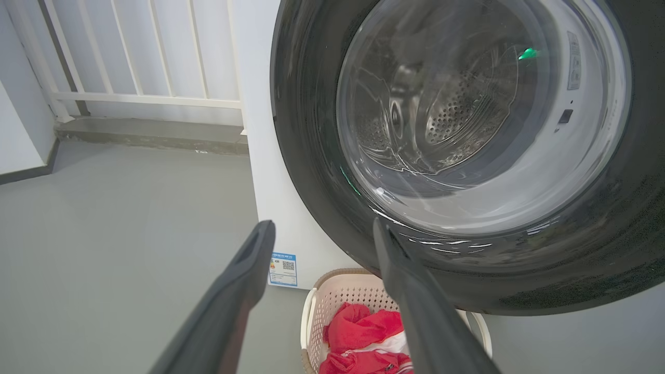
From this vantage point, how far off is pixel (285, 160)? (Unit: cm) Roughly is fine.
Approximately 38cm.

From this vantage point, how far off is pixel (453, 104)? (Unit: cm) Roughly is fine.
Approximately 38cm.

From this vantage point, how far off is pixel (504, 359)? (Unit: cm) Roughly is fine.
Approximately 49cm.

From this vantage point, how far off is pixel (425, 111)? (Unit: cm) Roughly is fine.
Approximately 39cm.

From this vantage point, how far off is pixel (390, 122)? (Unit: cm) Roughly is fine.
Approximately 41cm.

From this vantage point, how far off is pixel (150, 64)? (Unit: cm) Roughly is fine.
Approximately 111cm.

